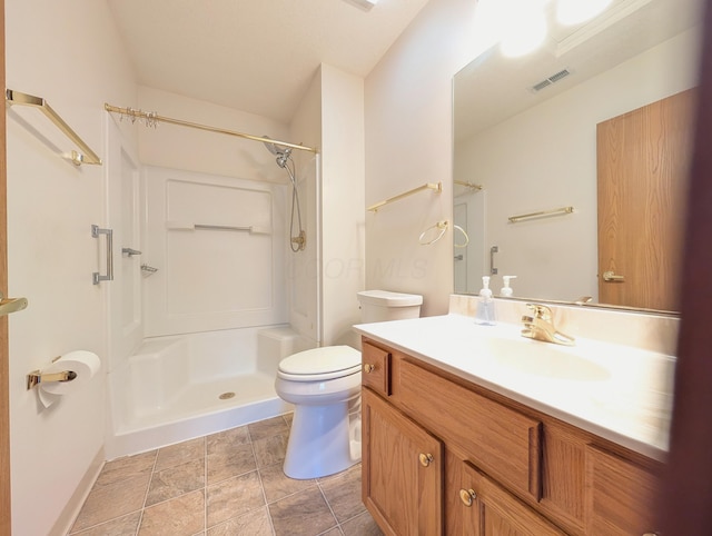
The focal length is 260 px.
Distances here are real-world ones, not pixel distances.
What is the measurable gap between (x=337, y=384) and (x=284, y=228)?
66.4 inches

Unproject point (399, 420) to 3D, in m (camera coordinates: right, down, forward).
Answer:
(0.12, 0.43, 0.74)

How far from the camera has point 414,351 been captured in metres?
0.67

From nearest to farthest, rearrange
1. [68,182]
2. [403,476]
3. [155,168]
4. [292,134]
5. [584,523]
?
[584,523] → [403,476] → [68,182] → [155,168] → [292,134]

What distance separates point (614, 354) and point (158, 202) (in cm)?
263

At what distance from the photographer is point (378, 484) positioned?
0.85 metres

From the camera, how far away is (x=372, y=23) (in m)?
1.46

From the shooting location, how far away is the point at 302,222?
215 cm

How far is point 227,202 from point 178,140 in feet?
1.87

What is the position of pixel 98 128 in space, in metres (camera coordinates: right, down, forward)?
(-1.25, -0.68, 1.28)

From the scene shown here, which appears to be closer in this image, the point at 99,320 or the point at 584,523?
the point at 584,523

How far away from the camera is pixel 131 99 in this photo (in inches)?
70.9

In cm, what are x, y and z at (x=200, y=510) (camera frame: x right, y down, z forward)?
(-60, 94, 102)

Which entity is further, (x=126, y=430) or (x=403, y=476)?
(x=126, y=430)

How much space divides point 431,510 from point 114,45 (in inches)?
98.9

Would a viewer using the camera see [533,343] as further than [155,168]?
No

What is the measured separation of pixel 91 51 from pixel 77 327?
123cm

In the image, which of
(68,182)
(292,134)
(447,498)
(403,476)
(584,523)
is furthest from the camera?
(292,134)

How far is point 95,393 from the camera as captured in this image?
1.20 metres

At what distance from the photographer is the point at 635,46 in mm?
670

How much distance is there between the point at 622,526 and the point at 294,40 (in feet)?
7.20

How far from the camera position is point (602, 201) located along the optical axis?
0.75 meters

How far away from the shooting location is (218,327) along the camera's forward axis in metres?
2.18
